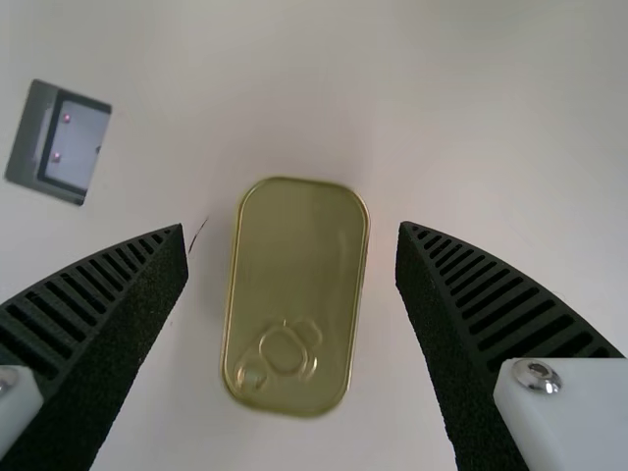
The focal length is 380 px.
> Work out how far the can at pixel (297, 294) is from the camera's viewpoint. I need it in inches.
8.1
> How much distance separates the camera from point (484, 331), in inches?
3.3
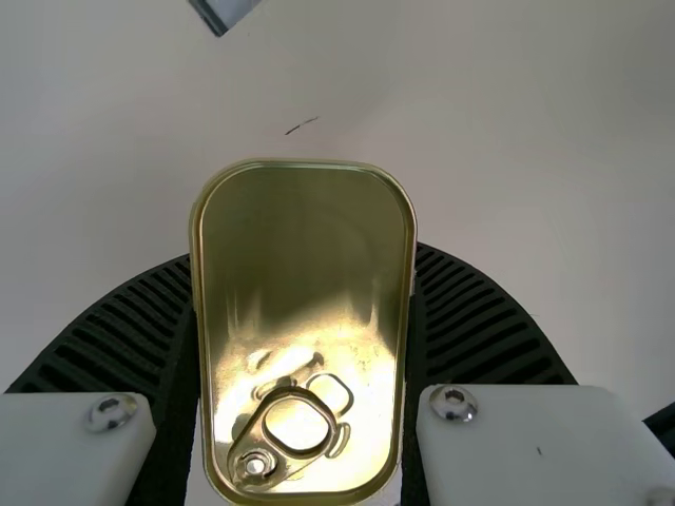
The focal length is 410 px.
> Work out how far the gold rectangular can at pixel (300, 254) is from the camera's viewpoint. I need it in inches.
4.0
> How much distance separates the camera from point (139, 161), in inches?
10.0
